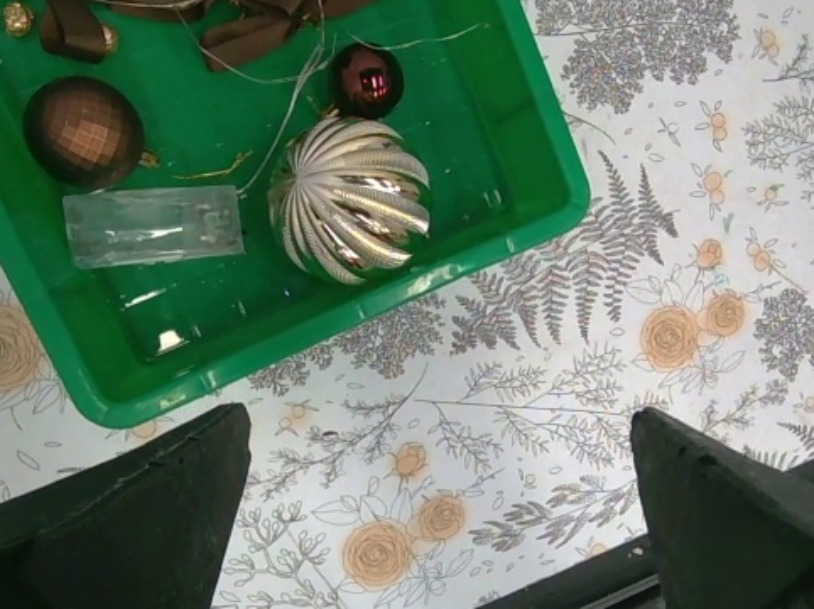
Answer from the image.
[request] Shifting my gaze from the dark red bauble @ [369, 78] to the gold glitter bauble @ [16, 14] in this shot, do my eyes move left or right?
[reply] Left.
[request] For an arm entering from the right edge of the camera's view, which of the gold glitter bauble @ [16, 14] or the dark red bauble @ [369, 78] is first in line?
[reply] The dark red bauble.
